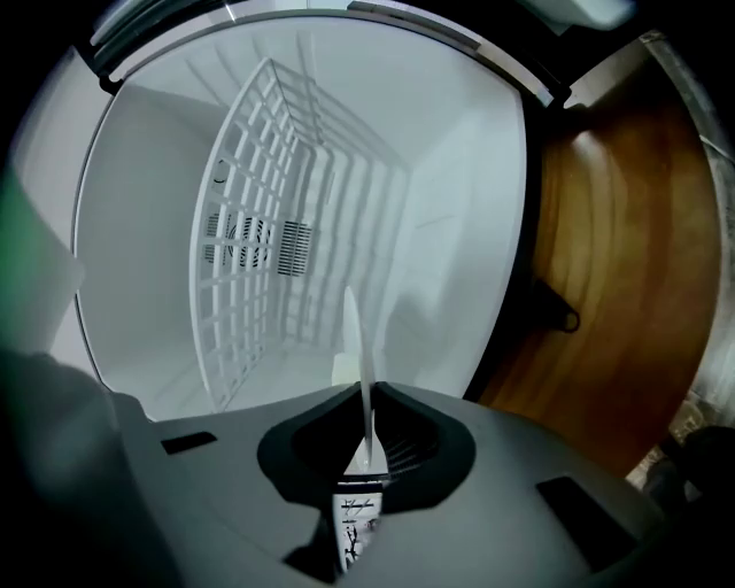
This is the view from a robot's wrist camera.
Q: Compare the depth of pixel (299, 284) and pixel (386, 388). Which is farther?
A: pixel (299, 284)
Q: I'm wondering how far pixel (339, 346) is from pixel (293, 208). (Unit: millimeters) Just the number.
A: 260
Q: Tell me the distance between the camera and pixel (339, 346). (Unit: millimeters) Just the number.
A: 321
Q: distance camera pixel (318, 256)
(Unit: millimeters) Just the number.
A: 284
Q: What's the camera depth reading for pixel (293, 208) in millimeters? Just the number.
A: 258
